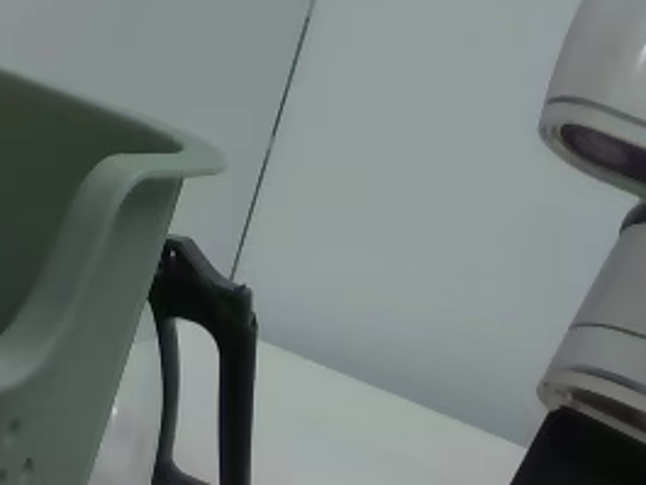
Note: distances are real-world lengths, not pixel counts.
The straight-line distance between pixel 184,359 and pixel 596,215 is 264 millimeters.
Relative to the camera, pixel 171,344 sits at a depth of 592 millimeters.
The distance from the camera to pixel 596,215 exceeds that to pixel 18,223 by 543 millimeters.
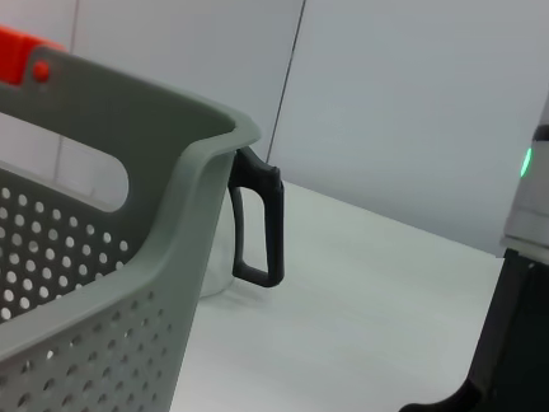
The straight-line distance between pixel 196,377 and pixel 395,106 is 499 millimeters.
Relative to the camera, pixel 395,106 sits at a depth of 883 millimeters.
The distance from the camera to pixel 304,83 exceeds that to pixel 257,349 by 386 millimeters.
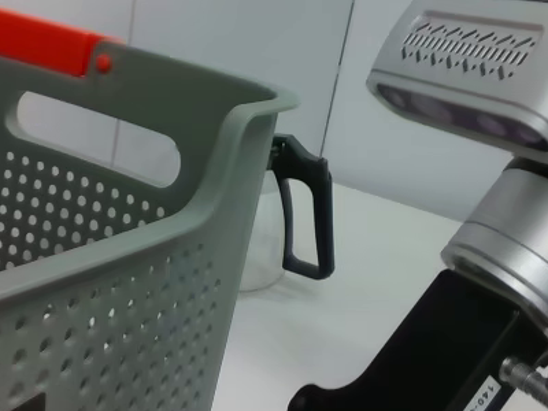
The straight-line distance between pixel 356,319 and pixel 65,221 is 257 millimeters.
Relative to the camera, pixel 65,221 sits at a depth of 433 millimeters.
The distance from the camera to pixel 356,319 exceeds that to pixel 188,181 by 219 millimeters.
